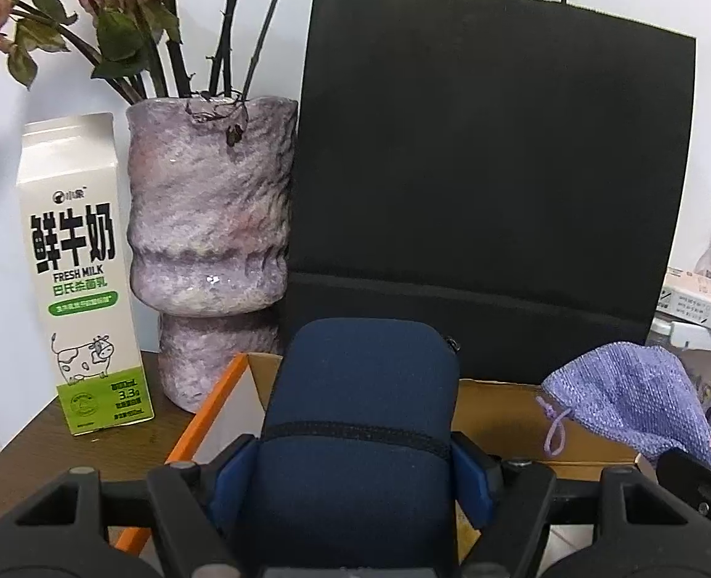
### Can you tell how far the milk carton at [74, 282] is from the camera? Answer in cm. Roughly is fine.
It's about 27 cm away.

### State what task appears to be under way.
The gripper seems to be putting a navy case into an open box or lifting it out.

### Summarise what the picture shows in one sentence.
A black gripper holds a navy case over an open box with an orange edge, with a milk carton, a textured vase of stems, a large black panel or bag and a lilac drawstring bag around it.

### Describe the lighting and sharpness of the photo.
Evenly lit and mostly clear, slightly soft

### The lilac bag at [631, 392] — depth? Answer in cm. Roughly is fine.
It's roughly 17 cm from the lens.

